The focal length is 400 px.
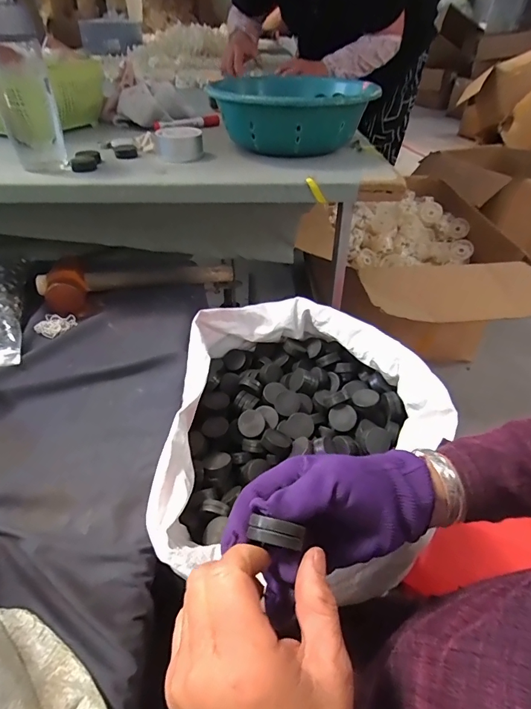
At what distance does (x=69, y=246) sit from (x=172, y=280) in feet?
0.718

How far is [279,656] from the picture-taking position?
177 mm

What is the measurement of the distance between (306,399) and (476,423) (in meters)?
0.840

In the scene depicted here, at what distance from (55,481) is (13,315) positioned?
0.291 metres

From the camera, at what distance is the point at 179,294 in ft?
2.107

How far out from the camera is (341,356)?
0.549m

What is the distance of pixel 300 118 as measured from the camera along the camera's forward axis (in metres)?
0.552

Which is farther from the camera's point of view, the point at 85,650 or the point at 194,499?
the point at 194,499

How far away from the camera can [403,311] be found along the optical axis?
2.922 feet

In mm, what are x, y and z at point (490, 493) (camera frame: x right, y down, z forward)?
(168, 104, 298)

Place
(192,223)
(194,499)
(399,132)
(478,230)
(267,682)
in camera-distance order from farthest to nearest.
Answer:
1. (399,132)
2. (478,230)
3. (192,223)
4. (194,499)
5. (267,682)

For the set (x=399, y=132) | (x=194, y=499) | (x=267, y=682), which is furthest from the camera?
(x=399, y=132)

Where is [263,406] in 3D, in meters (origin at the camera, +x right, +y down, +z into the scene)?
(-0.002, 0.067, 0.513)

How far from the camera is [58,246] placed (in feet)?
2.333

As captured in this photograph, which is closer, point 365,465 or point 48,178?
point 365,465

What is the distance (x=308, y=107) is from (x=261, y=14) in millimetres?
1279

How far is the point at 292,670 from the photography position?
17.7 cm

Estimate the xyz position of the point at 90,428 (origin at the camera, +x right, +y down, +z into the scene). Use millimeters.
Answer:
(-197, 83, 449)

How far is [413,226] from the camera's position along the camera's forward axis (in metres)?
1.275

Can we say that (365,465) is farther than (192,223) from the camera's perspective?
No

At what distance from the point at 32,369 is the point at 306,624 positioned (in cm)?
46.2

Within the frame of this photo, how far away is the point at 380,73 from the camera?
1267 mm

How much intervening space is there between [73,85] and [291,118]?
1.400 ft
